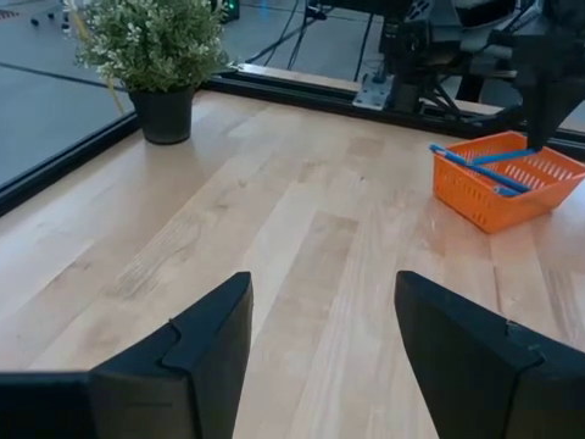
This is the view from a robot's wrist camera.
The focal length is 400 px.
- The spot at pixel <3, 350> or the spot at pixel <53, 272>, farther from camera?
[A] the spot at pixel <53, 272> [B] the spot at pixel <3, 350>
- A
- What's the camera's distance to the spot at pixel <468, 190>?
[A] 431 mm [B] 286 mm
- A
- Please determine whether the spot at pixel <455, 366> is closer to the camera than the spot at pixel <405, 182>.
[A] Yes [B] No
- A
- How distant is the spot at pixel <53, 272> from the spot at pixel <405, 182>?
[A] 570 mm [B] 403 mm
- B
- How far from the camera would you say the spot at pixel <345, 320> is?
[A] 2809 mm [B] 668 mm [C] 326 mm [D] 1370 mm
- C
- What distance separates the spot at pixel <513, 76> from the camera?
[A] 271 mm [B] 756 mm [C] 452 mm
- C
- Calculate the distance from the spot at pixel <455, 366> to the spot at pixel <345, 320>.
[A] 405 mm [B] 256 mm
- B
